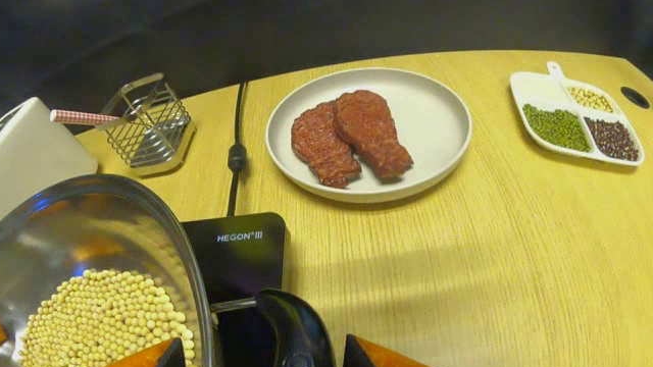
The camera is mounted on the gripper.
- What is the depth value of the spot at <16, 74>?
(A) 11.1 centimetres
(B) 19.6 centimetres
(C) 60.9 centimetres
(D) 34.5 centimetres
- (D) 34.5 centimetres
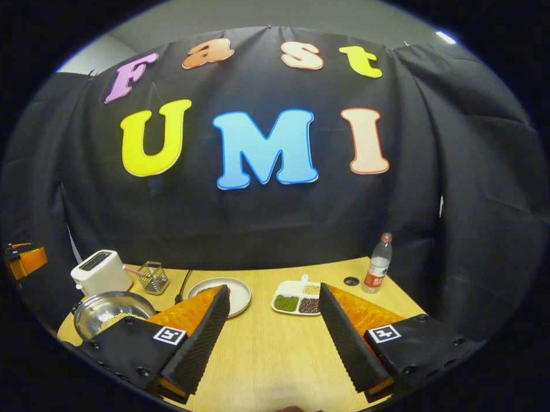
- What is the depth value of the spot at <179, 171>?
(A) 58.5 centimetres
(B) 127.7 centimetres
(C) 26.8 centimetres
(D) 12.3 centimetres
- (A) 58.5 centimetres
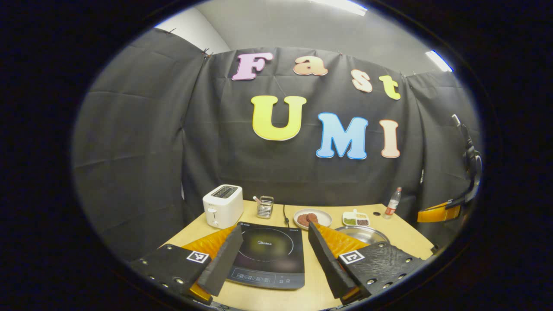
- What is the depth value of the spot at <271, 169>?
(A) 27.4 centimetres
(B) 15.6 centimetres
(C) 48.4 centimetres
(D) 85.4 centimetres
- (D) 85.4 centimetres
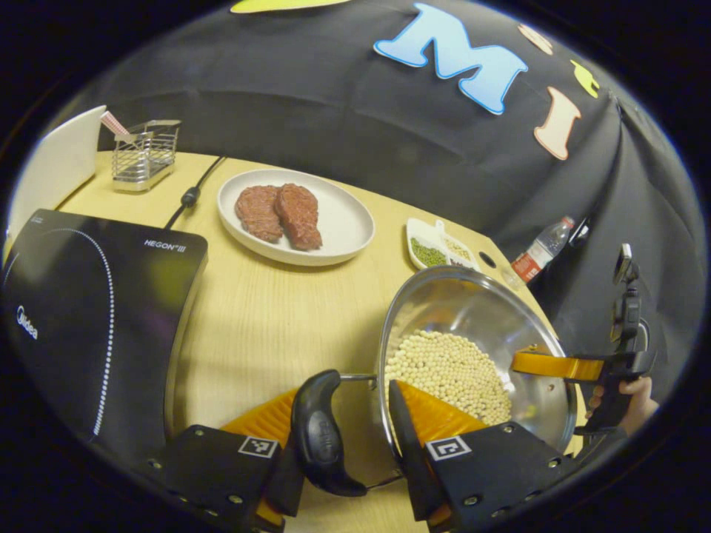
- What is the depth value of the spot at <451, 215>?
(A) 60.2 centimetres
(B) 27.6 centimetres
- (A) 60.2 centimetres
